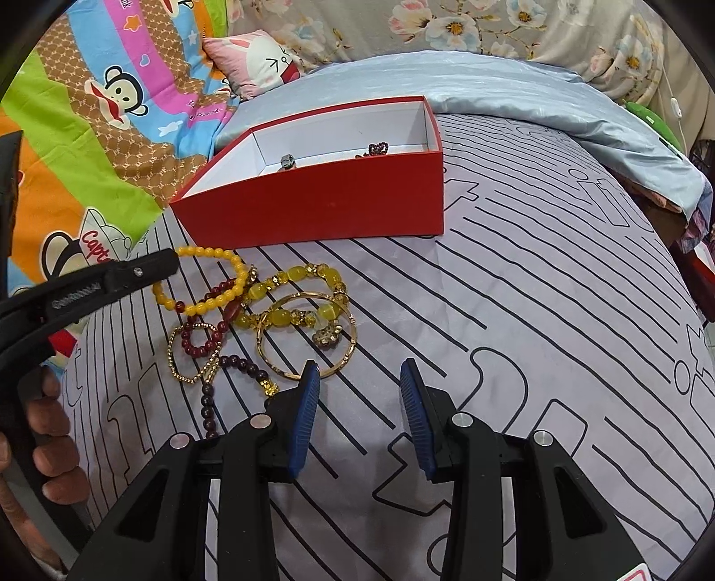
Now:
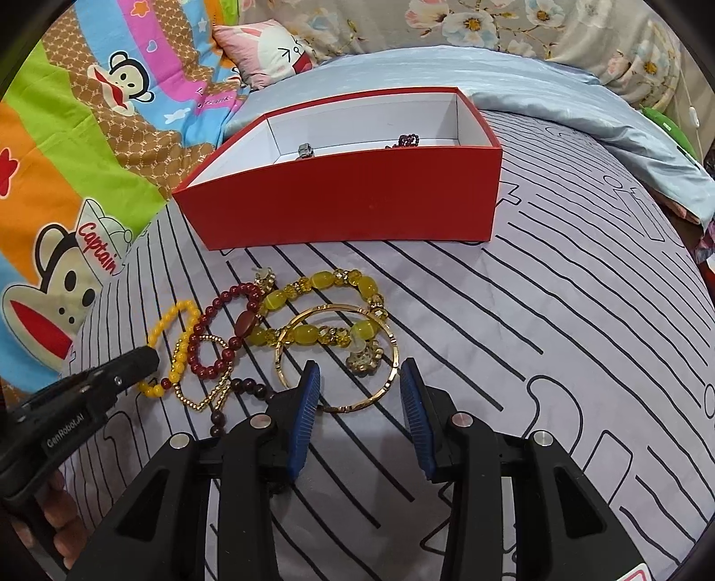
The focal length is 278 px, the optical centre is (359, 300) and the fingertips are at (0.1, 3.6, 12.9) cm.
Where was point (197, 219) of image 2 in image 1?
[191, 225]
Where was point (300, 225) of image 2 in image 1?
[281, 228]
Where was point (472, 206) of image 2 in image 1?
[424, 204]
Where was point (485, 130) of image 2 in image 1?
[437, 136]
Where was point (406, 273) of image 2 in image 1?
[366, 264]
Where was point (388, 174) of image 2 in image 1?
[357, 180]
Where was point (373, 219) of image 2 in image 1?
[342, 220]
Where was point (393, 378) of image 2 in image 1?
[351, 352]
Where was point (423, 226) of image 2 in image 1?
[384, 224]
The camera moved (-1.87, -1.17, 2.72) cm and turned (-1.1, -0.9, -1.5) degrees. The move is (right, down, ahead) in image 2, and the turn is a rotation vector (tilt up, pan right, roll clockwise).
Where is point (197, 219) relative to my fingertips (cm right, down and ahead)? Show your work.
Same point in image 1: (191, 225)
Lens distortion: too large to triangulate
Depth by eye ≈ 18.6 cm
Right of the camera ≈ -12.7 cm
Down from the camera ≈ -6.5 cm
Offset = (right, down, depth) − fingertips = (-12.7, -6.5, 18.6) − (0.1, 3.6, 12.9) = (-12.8, -10.1, 5.7) cm
Would closing now pinch that exact spot? no
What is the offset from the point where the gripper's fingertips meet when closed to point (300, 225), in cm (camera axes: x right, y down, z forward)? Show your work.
Same point in image 1: (281, 228)
Lens distortion: too large to triangulate
Depth by eye ≈ 18.0 cm
Right of the camera ≈ -3.9 cm
Down from the camera ≈ -5.1 cm
Offset = (right, down, depth) − fingertips = (-3.9, -5.1, 18.0) − (0.1, 3.6, 12.9) = (-4.0, -8.7, 5.1) cm
Would closing now pinch that exact spot? no
